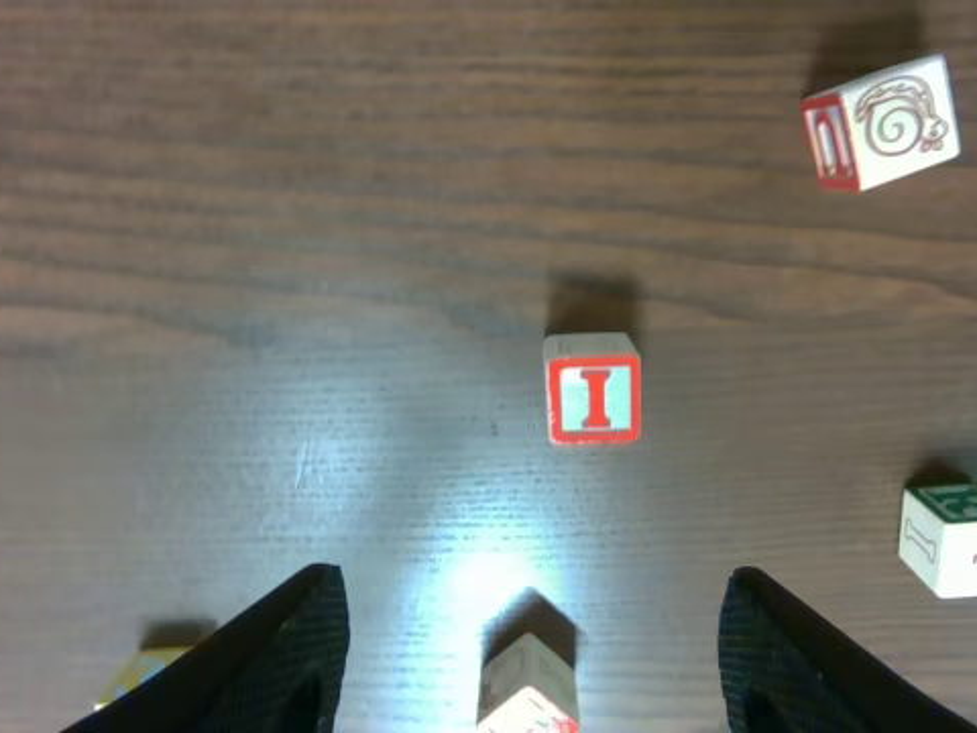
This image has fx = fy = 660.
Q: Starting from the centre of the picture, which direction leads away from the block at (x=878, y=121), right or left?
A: left
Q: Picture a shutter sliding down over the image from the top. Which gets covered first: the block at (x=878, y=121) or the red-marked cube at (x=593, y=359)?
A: the block
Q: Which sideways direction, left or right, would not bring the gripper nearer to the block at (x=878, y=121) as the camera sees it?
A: left
